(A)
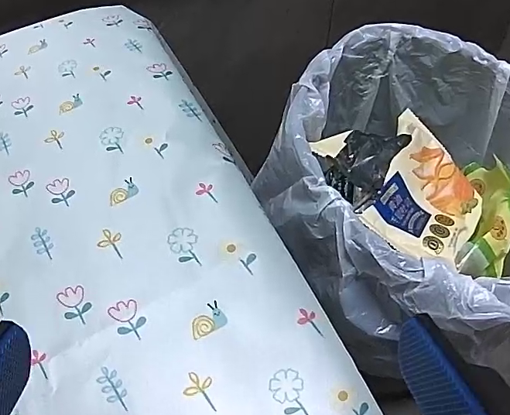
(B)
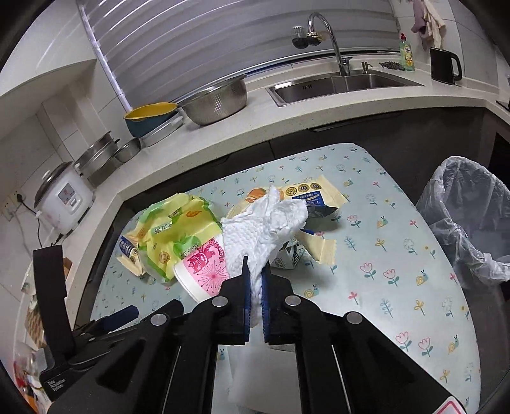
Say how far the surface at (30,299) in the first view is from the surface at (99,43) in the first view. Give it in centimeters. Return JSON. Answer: {"estimate_cm": 23.6}
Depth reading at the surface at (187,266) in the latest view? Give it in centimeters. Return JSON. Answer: {"estimate_cm": 23.8}
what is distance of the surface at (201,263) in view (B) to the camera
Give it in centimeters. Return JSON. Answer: {"estimate_cm": 23.9}
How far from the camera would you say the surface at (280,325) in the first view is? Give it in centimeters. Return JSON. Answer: {"estimate_cm": 23.2}
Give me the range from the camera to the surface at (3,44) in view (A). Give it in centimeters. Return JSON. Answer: {"estimate_cm": 37.8}
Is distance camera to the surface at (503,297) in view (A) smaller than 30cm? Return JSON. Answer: {"estimate": true}
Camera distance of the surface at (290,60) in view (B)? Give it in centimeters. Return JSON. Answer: {"estimate_cm": 76.9}
